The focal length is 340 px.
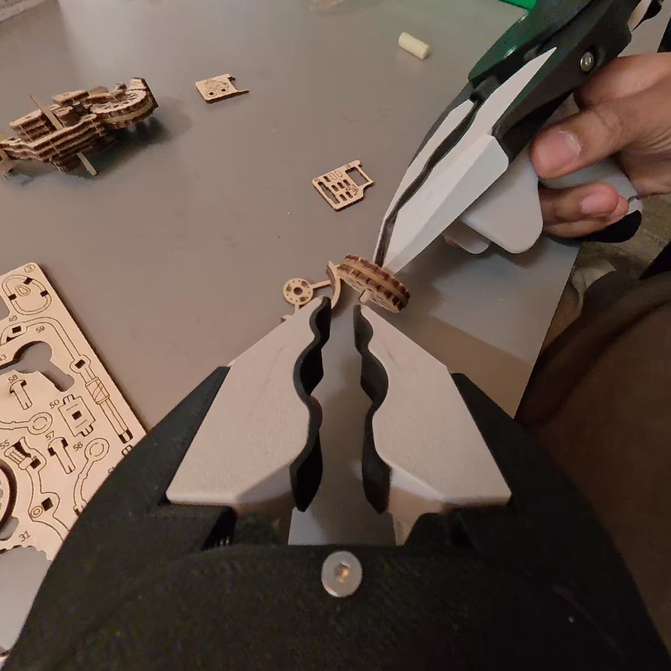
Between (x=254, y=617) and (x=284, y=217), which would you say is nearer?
(x=254, y=617)

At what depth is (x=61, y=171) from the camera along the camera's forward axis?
21.9cm

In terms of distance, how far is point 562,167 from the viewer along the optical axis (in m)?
0.141

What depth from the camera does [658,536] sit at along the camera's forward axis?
0.132m

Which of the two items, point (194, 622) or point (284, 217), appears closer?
point (194, 622)

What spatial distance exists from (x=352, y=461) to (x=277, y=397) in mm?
84

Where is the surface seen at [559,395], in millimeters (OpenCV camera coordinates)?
(124, 33, 186)

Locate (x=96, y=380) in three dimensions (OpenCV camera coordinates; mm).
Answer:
(-110, 21, 164)

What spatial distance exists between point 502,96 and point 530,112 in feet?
0.069

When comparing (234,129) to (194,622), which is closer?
(194,622)

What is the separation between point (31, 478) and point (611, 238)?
0.312 m

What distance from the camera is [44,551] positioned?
0.137 meters

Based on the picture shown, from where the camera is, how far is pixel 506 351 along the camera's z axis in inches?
7.12

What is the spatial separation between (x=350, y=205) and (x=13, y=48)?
28.2 centimetres

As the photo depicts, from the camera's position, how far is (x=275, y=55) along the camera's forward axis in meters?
0.277

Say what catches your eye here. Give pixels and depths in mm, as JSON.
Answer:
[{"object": "grey table", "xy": [204, 216], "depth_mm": 209}]

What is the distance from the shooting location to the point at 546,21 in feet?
0.455

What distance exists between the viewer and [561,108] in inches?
5.97
